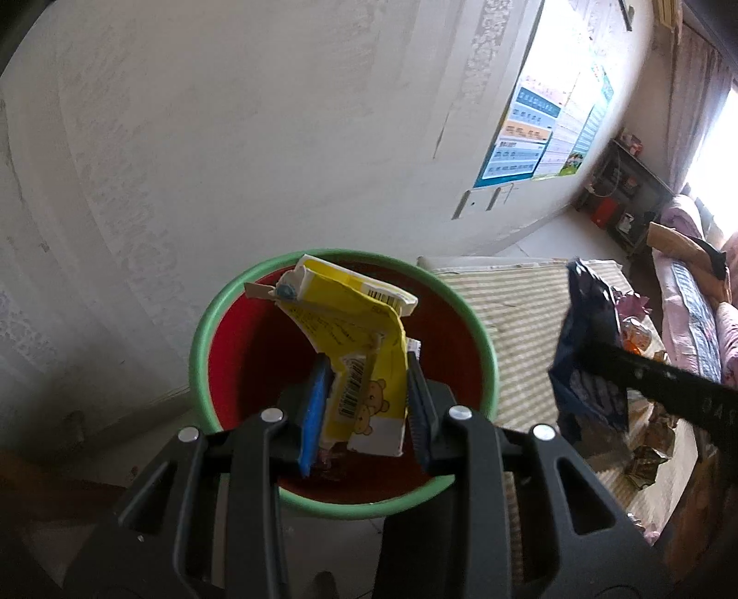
1. How far back from the lens is the spot at (566, 394)? (in centimeters)
Roughly 11.9cm from the viewpoint.
2. Not the pixel distance, the real one: how far is the spot at (508, 167) from the spot at (302, 298)? (in centimeters)
About 75.0cm.
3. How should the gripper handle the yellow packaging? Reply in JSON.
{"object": "yellow packaging", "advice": "Hold it gently but securely between the jaws, since it is light and easily crushed, and open them to release it."}
4. What's farther from the viewpoint: the spot at (236, 95) or the crumpled yellow carton at (355, 350)?
The farther one is the spot at (236, 95).
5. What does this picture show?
A black gripper holds a crumpled yellow package over a round red container with a green rim, beside a cloth-covered surface with wrappers on it in a room with worn walls.
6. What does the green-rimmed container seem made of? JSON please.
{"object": "green-rimmed container", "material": "plastic"}
